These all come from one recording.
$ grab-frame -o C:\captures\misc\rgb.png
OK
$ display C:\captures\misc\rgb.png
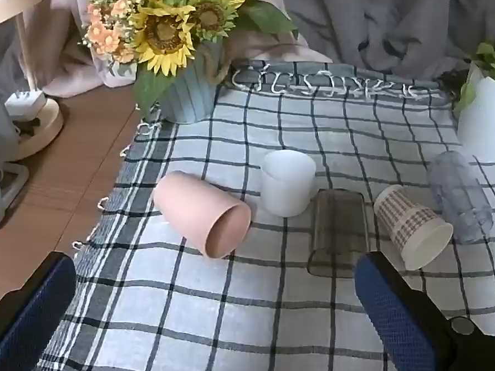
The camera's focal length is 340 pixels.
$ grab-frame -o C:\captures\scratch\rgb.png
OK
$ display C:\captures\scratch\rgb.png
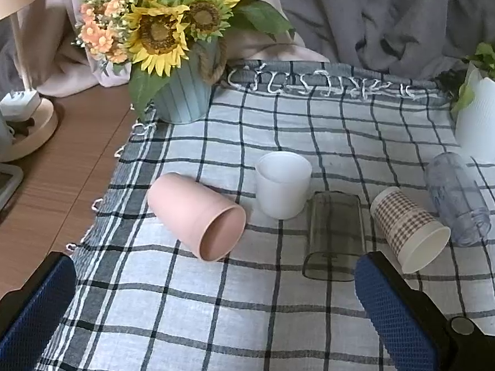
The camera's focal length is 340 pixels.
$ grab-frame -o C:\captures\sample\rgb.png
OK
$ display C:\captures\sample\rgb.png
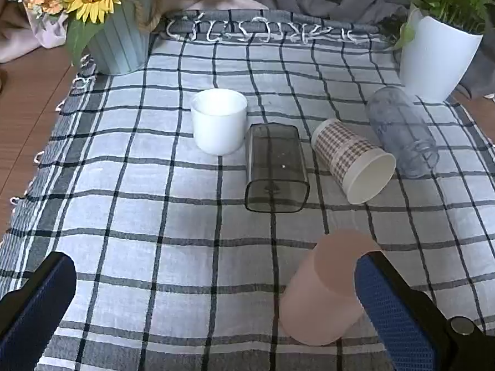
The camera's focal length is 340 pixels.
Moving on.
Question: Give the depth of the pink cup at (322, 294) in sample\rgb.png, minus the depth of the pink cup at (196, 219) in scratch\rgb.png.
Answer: -0.136 m

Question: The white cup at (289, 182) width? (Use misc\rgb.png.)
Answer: 0.064 m

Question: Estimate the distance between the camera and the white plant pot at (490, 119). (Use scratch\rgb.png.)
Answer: 0.413 m

